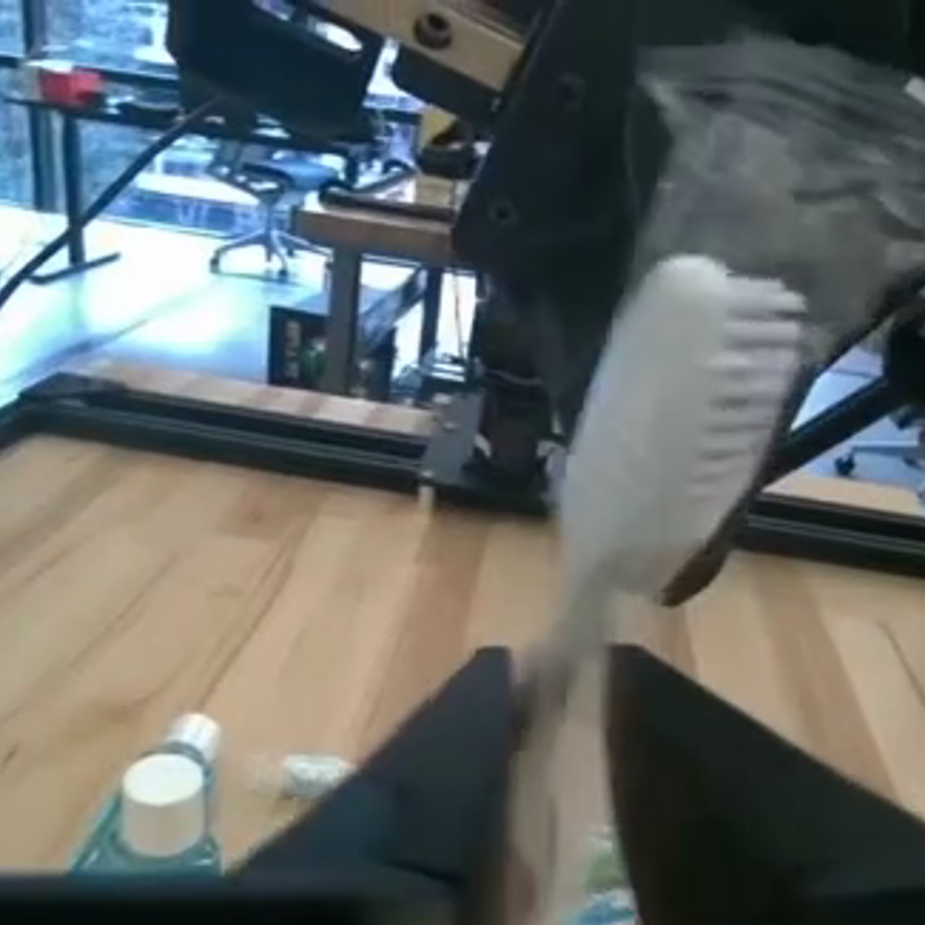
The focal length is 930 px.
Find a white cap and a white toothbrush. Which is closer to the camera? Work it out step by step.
White cap: at (163, 781), depth ≈ 26.7 cm
White toothbrush: at (693, 382), depth ≈ 10.9 cm
Comparison: 10.9 < 26.7
Answer: white toothbrush
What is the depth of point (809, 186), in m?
0.126
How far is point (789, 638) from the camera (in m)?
0.563
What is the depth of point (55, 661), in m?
0.452
